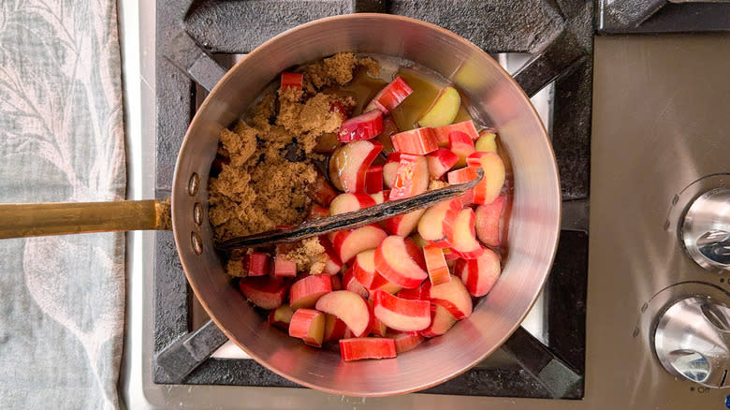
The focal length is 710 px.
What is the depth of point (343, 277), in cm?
36.3
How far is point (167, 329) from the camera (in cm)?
36.5
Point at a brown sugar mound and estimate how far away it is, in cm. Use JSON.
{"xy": [280, 160], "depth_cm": 35.3}
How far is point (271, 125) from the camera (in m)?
0.353
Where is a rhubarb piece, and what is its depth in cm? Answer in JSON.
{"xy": [367, 348], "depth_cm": 34.6}
